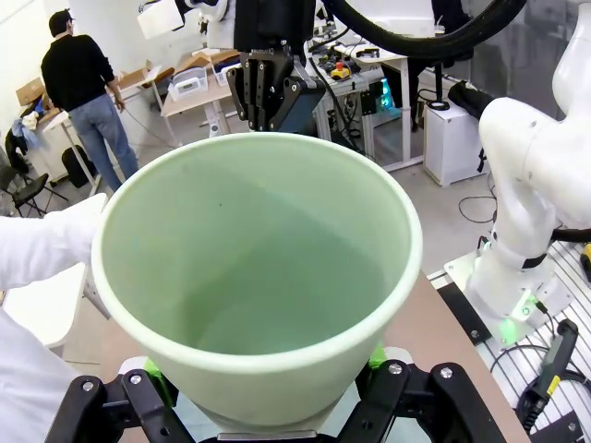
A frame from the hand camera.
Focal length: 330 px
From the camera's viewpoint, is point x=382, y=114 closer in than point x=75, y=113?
No.
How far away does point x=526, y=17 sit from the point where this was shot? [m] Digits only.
2.02
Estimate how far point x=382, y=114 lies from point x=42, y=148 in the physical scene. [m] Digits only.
3.75
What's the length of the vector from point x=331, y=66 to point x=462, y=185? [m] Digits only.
1.15
